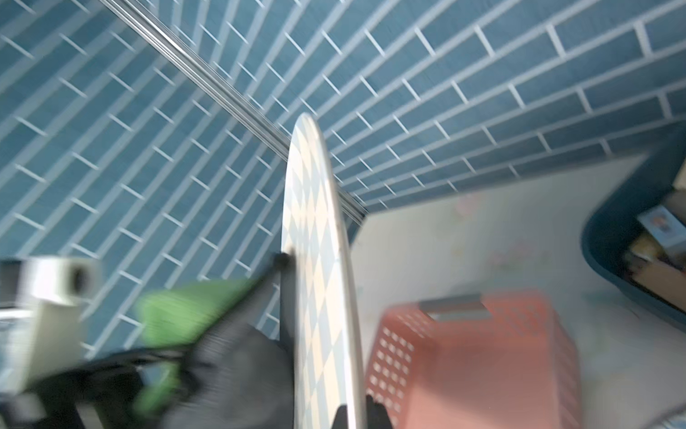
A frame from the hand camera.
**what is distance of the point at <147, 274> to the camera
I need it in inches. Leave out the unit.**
23.0

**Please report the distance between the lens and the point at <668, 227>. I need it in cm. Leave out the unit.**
25.9

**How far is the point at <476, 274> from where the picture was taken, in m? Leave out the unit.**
0.433

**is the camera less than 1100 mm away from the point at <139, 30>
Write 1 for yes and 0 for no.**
1

